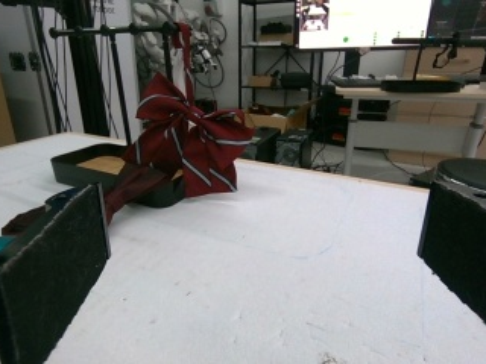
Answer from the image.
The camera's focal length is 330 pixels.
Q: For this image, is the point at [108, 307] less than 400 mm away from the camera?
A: yes
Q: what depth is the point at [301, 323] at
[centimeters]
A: The estimated depth of the point at [301, 323] from the camera is 21.3 cm.
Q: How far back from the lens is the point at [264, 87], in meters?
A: The camera is separated from the point at [264, 87] by 3.131 m.
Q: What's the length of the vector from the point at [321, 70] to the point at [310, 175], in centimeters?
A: Measured point to point, the point at [321, 70] and the point at [310, 175] are 285.6 cm apart.
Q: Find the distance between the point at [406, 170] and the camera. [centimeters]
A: Along the camera's viewing axis, the point at [406, 170] is 235.2 cm out.
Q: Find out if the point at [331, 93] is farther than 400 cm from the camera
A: no
